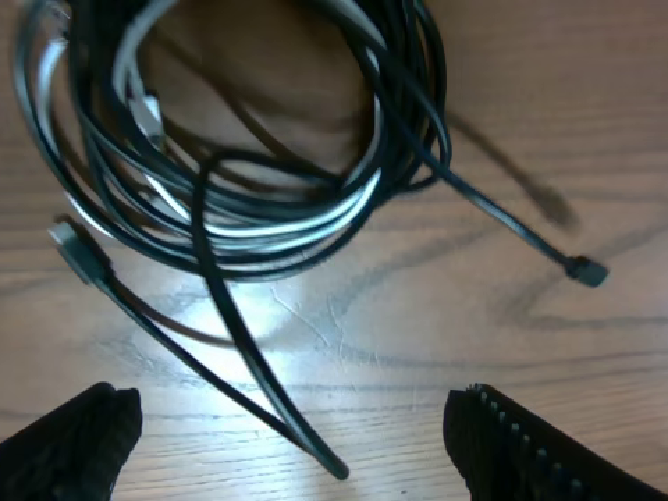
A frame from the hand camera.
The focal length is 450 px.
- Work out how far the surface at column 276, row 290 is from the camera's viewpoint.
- about 206 millimetres
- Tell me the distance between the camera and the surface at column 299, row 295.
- about 209 millimetres
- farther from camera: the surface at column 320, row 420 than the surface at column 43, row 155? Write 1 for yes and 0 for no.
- 1
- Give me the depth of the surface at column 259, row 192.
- about 190 millimetres
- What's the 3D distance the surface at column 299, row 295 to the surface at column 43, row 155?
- about 121 millimetres
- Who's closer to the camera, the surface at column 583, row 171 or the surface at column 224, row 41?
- the surface at column 224, row 41
